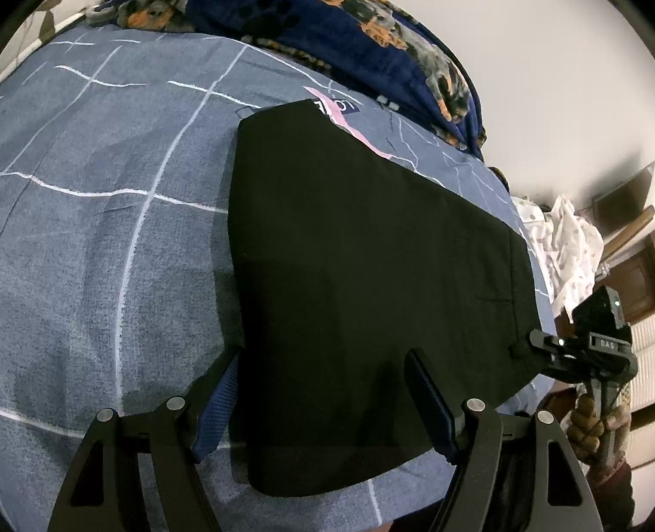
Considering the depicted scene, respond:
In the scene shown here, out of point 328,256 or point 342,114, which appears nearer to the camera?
point 328,256

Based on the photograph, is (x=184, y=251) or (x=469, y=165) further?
(x=469, y=165)

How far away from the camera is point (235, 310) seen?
0.410 feet

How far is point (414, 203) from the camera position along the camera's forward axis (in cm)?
18.5

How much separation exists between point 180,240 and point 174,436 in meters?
0.099

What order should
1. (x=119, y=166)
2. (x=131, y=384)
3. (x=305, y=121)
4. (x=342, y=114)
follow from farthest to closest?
(x=342, y=114) > (x=305, y=121) > (x=119, y=166) > (x=131, y=384)

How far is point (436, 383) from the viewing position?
8.0 centimetres

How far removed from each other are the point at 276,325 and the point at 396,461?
0.091 metres

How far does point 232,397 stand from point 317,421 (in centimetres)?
3.8

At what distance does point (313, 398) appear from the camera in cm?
10.1

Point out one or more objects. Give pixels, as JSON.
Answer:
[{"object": "dark blue dog-print blanket", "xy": [345, 28]}, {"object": "blue checked bedsheet", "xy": [87, 246]}, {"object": "white crumpled cloth", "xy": [569, 243]}]

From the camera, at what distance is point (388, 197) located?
0.173m

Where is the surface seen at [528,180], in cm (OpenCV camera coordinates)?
(84.0, -37.1, 83.0)

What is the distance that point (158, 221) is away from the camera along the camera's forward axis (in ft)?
0.390

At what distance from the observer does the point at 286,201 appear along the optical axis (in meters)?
0.134

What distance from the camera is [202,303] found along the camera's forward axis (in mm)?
117

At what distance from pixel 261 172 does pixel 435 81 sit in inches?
15.27

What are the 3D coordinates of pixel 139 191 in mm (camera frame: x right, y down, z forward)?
(-106, -44, 118)
